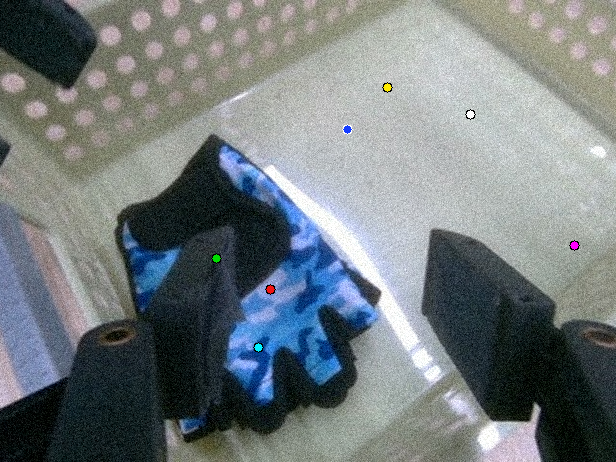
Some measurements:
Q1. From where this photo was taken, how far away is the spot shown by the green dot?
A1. 8.6 centimeters

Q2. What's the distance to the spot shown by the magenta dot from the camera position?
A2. 20.6 centimeters

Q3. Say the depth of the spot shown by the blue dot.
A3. 23.7 centimeters

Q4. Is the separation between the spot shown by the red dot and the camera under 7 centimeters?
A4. nope

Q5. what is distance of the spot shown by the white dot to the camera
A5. 24.0 centimeters

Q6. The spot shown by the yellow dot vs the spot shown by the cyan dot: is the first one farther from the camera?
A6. yep

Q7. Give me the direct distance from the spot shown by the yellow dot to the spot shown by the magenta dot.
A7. 13.0 centimeters

